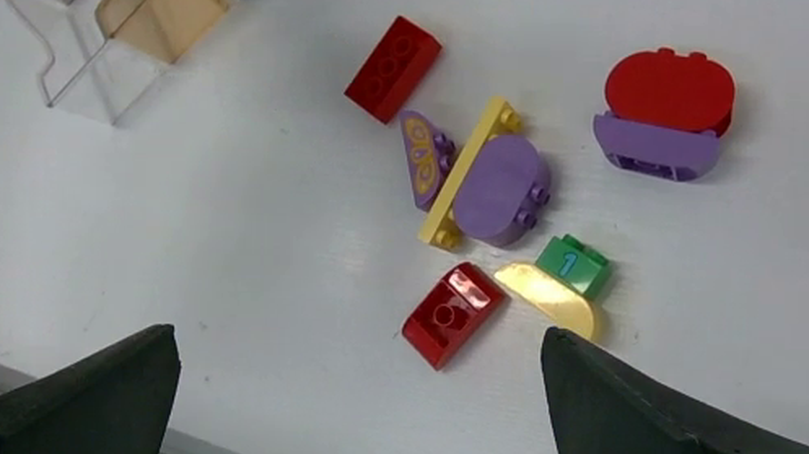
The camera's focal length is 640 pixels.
Operator: If this photo were mirrored top-to-bottom, would the yellow bar at (438, 231) appear on the right or left of the green lego at (575, 264)?
Robot: Left
Operator: If some code reports x(the yellow bar at (438, 231)) < x(the green lego at (575, 264)) for this photo, which way across the image, left or right, does its x-axis run?
Robot: Right
